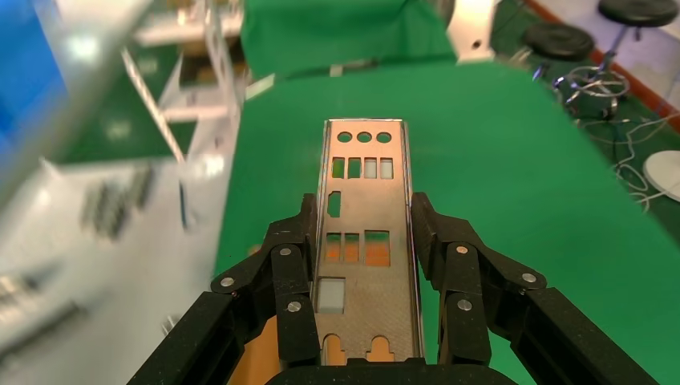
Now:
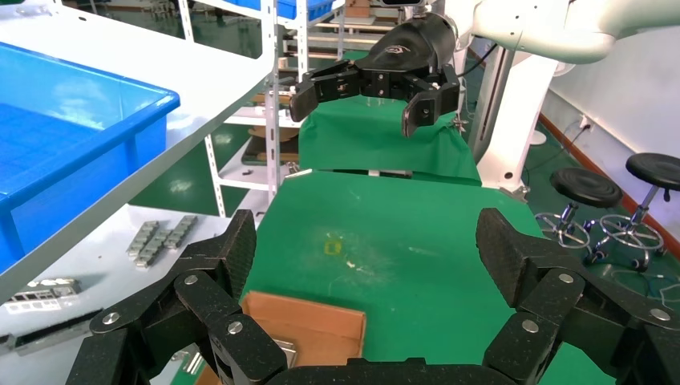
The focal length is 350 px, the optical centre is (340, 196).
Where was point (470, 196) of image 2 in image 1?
[467, 70]
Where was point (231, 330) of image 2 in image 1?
on the gripper
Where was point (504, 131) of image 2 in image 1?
out of view
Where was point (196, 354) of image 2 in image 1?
hidden
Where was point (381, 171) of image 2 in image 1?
[344, 65]
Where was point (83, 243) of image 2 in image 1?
[17, 229]
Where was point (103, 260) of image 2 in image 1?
[52, 243]
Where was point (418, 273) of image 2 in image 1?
[438, 174]
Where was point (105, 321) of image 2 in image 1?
on the gripper
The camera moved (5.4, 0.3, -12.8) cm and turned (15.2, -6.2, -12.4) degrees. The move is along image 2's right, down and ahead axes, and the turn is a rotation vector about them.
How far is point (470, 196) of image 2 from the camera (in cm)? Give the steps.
Same point in image 1: (467, 70)
Lens distortion: small
Without the rotation = (467, 70) rotated by (-15.2, 6.2, 12.4) degrees = (519, 197)
Disparity in x = 519 - 470 = 49 px
Pixels from centre = 519 - 340 = 179 px
Depth = (focal length * move right - pixels from centre * move ahead) / disparity = (350 * 5.4 - 179 * (-12.8)) / 49 = (1890 - (-2291.2)) / 49 = 4181.2 / 49 = 85.3 cm
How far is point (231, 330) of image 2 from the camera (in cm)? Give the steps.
Same point in image 1: it moves with the camera, so can't triangulate
Estimated depth ≈ 8.7 cm
